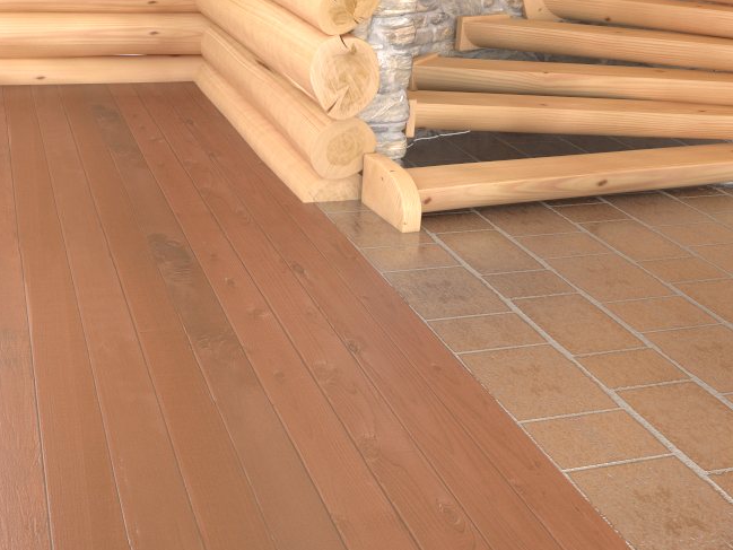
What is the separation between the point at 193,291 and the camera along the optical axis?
423cm

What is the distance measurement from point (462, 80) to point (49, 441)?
383 centimetres

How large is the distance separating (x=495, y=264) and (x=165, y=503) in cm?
231

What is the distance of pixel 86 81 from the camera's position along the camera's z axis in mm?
7714

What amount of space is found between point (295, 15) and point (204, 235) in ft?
5.06

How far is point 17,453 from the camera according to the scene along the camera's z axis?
3.04 m

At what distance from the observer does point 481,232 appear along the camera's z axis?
5118 mm

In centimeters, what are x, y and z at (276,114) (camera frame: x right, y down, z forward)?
(-53, -94, 592)

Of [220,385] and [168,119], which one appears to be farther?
[168,119]

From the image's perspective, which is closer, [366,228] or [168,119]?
[366,228]

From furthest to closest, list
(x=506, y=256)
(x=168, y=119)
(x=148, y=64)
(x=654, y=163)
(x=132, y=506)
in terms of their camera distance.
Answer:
(x=148, y=64)
(x=168, y=119)
(x=654, y=163)
(x=506, y=256)
(x=132, y=506)

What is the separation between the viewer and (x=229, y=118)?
685 centimetres

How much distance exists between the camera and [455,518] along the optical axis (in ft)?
9.41

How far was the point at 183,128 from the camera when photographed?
21.9ft

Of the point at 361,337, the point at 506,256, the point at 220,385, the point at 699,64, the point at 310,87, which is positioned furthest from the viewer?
the point at 699,64

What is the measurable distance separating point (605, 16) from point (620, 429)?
13.2 ft

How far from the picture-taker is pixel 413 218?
5026 millimetres

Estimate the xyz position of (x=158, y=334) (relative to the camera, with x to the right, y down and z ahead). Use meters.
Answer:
(-0.80, 0.23, 3.84)

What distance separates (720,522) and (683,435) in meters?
0.48

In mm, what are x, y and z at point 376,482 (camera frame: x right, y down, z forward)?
(31, 628, 3011)

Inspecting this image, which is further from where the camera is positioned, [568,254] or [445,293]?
[568,254]

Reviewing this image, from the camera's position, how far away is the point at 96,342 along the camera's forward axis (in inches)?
147

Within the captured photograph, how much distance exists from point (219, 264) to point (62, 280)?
69 cm
